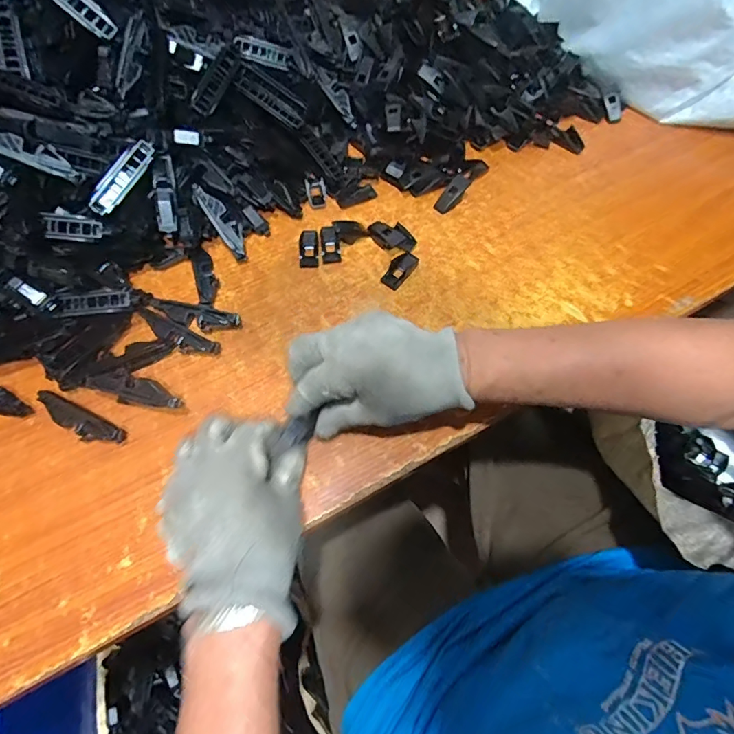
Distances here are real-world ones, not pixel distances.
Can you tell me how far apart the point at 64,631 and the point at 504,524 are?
396mm

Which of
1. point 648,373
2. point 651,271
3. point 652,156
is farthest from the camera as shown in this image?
point 652,156

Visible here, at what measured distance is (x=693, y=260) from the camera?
0.450 meters

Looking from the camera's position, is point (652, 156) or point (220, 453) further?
point (652, 156)

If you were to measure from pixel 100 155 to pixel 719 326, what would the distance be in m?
0.495

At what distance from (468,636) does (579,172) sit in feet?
1.556

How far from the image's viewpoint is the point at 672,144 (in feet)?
1.721

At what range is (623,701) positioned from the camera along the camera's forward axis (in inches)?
9.62

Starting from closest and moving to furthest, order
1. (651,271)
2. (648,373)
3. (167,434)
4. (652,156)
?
(648,373), (167,434), (651,271), (652,156)

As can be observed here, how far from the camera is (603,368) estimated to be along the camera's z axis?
297 mm

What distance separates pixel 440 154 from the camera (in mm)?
481

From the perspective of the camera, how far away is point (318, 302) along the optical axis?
1.387 ft

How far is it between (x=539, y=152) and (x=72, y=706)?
3.230ft

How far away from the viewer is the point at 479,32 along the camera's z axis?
471 millimetres

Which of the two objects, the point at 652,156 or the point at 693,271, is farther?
the point at 652,156

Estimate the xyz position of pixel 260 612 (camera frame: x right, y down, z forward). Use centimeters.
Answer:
(-6.1, 14.1, 26.1)

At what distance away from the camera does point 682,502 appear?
1.297 feet

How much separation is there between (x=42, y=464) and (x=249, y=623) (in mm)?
225

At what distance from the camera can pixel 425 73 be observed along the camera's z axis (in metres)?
0.474

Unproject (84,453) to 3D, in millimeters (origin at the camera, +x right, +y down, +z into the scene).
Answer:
(-224, 69, 360)

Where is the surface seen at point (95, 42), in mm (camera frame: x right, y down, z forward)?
(-231, -277, 386)

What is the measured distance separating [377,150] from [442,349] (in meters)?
0.271

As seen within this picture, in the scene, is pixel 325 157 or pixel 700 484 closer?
pixel 325 157
